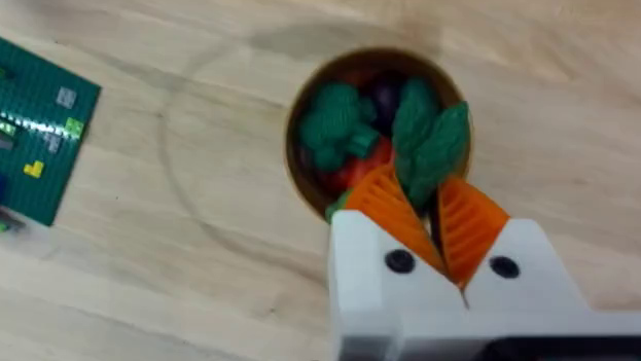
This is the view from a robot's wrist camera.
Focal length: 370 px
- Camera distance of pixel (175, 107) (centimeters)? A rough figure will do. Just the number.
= 39
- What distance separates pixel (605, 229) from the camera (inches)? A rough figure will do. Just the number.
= 15
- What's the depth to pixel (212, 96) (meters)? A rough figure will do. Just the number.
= 0.39
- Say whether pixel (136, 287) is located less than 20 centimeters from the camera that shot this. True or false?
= False
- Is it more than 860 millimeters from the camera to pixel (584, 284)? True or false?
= False
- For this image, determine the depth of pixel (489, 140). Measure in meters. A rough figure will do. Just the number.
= 0.38
